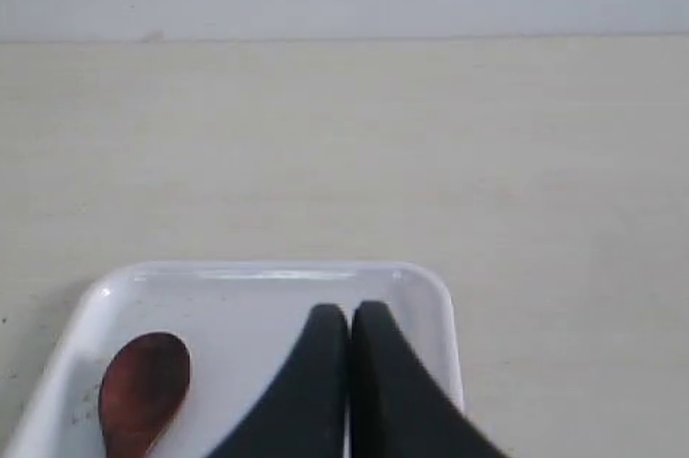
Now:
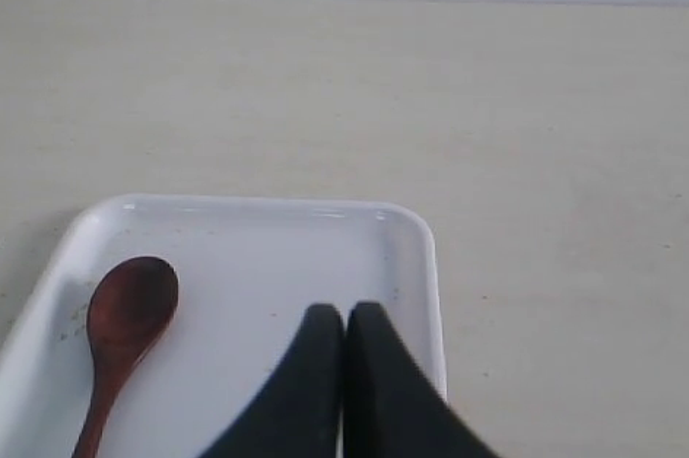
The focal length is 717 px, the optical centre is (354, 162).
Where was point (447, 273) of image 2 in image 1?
[466, 338]
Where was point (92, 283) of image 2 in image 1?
[104, 361]
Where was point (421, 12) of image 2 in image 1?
[428, 55]
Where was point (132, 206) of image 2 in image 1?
[142, 278]
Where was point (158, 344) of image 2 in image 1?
[172, 426]
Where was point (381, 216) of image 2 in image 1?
[396, 277]
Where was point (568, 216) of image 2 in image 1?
[588, 271]
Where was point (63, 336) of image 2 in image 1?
[75, 419]
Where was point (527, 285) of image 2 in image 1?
[550, 348]
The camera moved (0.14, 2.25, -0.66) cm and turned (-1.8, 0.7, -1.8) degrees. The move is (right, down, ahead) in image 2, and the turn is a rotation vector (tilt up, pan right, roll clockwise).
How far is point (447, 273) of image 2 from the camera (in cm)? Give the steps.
Match in image 1: (466, 338)
Lens distortion: small
Corrected for the turn = (466, 338) rotated by (1.8, -0.7, 1.8) degrees = (451, 317)
Parallax in y = 317 − 273 = 44 px
Pixels from centre = 317 − 162 = 155 px
Depth = (focal length × move down − pixels from centre × move ahead) ÷ parallax = (717 × 2.25 − 155 × (-0.66)) ÷ 44 = (1613.25 − (-102.3)) ÷ 44 = 1715.55 ÷ 44 = 39.0 cm
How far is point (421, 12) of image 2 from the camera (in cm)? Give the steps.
Match in image 1: (428, 55)
Lens distortion: small
Corrected for the turn = (428, 55) rotated by (1.8, -0.7, 1.8) degrees = (423, 34)
Parallax in y = 34 − 12 = 22 px
Pixels from centre = 34 − 162 = -128 px
Depth = (focal length × move down − pixels from centre × move ahead) ÷ parallax = (717 × 2.25 − (-128) × (-0.66)) ÷ 22 = (1613.25 − 84.48) ÷ 22 = 1528.77 ÷ 22 = 69.5 cm
